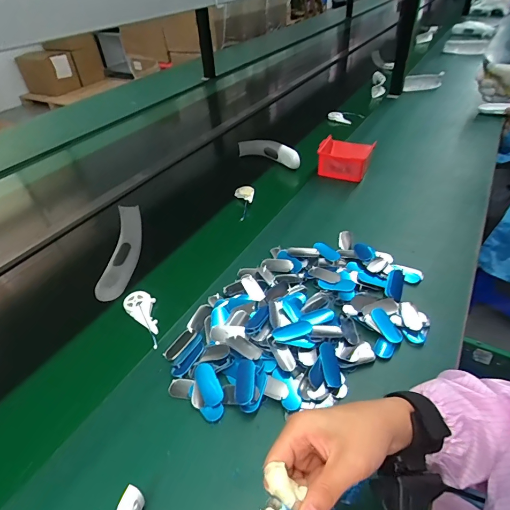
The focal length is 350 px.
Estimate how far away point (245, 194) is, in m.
0.841
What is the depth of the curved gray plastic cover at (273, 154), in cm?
96.8
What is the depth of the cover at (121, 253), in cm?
66.9
